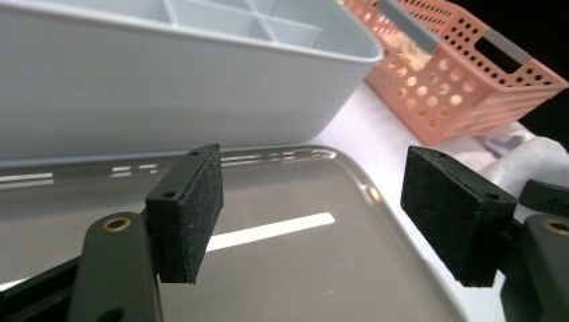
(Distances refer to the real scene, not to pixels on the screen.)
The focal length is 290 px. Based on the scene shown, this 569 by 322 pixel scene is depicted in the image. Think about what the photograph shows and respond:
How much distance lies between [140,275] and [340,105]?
166 millimetres

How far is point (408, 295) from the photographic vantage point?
0.552 feet

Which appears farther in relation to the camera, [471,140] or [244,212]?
[471,140]

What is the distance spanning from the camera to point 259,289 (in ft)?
0.45

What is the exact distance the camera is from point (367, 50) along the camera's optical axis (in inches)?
7.77

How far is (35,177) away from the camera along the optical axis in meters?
0.13

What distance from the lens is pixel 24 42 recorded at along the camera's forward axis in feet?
0.30

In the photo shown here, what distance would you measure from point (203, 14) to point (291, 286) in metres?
0.17

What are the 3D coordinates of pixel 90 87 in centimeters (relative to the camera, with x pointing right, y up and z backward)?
(-7.6, 2.9, -11.3)

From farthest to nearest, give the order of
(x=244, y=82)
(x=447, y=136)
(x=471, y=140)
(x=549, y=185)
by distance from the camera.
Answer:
1. (x=471, y=140)
2. (x=447, y=136)
3. (x=549, y=185)
4. (x=244, y=82)

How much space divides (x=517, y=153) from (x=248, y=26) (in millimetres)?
235

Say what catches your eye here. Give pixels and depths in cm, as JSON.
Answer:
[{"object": "grey divided box", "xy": [168, 74], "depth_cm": 12.2}, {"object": "pink perforated basket", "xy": [456, 74], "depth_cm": 26.2}, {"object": "shiny metal tray", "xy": [282, 262], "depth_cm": 15.0}]

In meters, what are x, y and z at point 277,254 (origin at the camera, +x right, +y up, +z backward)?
(-0.004, -0.048, -0.152)

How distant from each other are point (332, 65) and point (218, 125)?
0.230 feet

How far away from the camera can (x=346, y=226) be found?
184 mm

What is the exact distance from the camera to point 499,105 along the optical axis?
0.957 feet

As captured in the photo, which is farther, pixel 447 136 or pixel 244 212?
pixel 447 136

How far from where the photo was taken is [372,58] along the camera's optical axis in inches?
6.75
